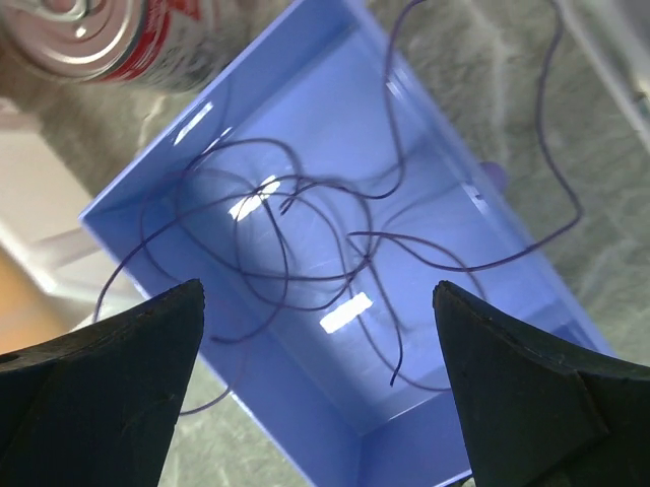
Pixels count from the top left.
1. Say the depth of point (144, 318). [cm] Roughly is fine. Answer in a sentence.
Looking through the camera, point (144, 318) is about 10 cm away.
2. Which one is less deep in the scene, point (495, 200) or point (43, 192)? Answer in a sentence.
Measured from the camera, the closer of point (495, 200) and point (43, 192) is point (495, 200).
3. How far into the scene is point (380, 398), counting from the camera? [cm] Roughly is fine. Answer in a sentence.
In this image, the depth of point (380, 398) is roughly 27 cm.
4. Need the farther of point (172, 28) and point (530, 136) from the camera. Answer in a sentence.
For point (172, 28) versus point (530, 136), the deeper object is point (530, 136).
